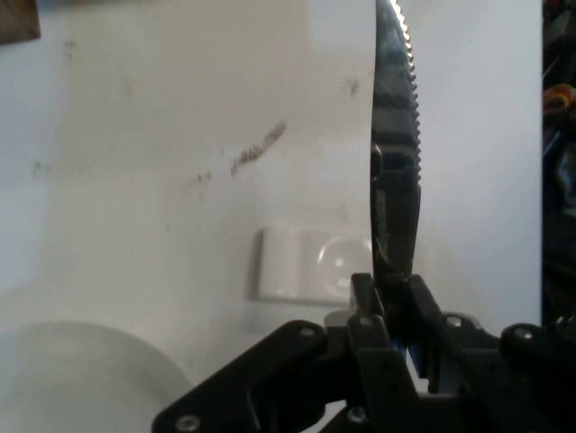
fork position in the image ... Not in view
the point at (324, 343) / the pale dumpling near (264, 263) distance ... Not in frame
